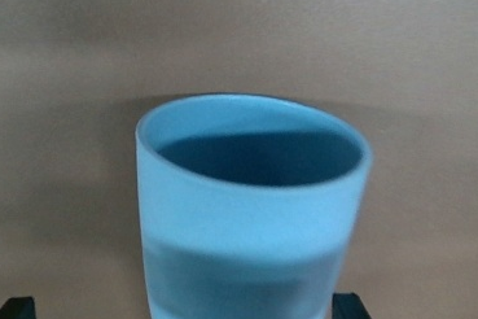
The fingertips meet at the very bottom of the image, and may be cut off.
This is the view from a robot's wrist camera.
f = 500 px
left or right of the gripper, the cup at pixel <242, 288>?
I'm going with right.
